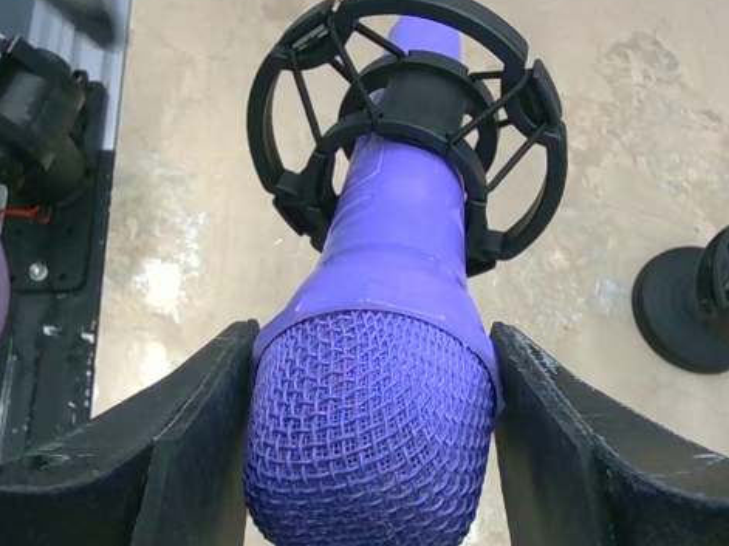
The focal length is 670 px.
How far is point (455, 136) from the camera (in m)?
0.175
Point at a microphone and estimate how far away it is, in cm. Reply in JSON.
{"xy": [373, 410], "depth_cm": 10.6}
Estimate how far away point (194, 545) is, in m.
0.077
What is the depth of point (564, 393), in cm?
10.1
